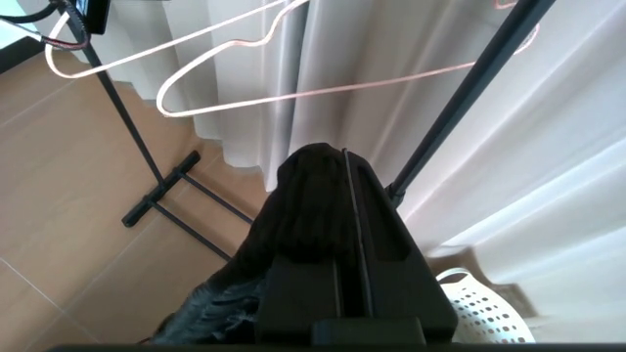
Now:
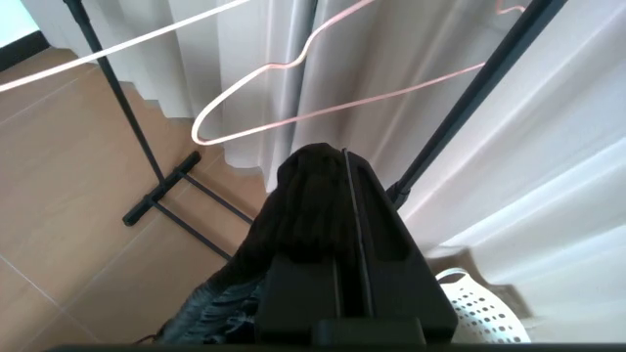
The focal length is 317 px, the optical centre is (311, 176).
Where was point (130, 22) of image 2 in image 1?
[124, 22]
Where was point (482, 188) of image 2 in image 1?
[483, 186]
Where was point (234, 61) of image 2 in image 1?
[228, 57]
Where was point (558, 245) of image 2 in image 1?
[563, 245]
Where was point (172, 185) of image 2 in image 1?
[171, 185]
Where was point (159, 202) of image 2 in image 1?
[159, 203]
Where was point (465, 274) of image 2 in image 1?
[467, 274]
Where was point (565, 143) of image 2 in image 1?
[569, 140]
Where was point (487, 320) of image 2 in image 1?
[491, 320]
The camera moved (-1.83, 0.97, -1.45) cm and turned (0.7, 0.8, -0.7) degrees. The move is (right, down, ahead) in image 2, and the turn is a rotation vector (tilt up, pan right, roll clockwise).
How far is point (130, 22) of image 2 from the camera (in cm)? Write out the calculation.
Match in image 1: (124, 22)
Lens distortion: small
Without the rotation = (124, 22) rotated by (-0.7, -0.8, 0.7) degrees = (121, 23)
Disparity in x = 121 − 130 = -9 px, too small to triangulate
Estimated depth ≈ 99.5 cm
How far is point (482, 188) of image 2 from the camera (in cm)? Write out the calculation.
Match in image 1: (483, 186)
Lens distortion: small
Without the rotation = (483, 186) rotated by (-0.7, -0.8, 0.7) degrees = (477, 192)
Disparity in x = 477 − 482 = -5 px, too small to triangulate
Estimated depth ≈ 70.3 cm
